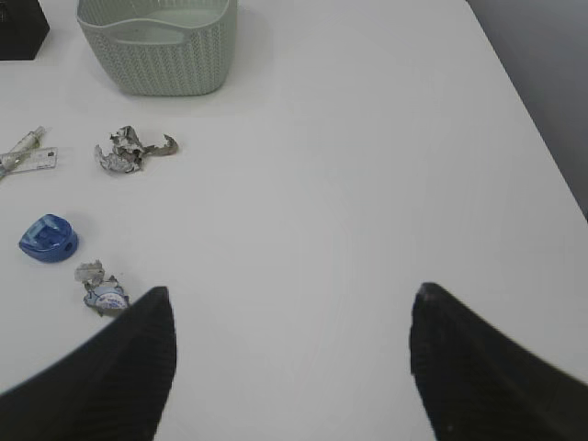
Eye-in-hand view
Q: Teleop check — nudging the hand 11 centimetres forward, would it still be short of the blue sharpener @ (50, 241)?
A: Yes
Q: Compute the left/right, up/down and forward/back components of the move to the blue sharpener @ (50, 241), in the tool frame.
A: Left by 19.3 centimetres; down by 10.9 centimetres; forward by 23.1 centimetres
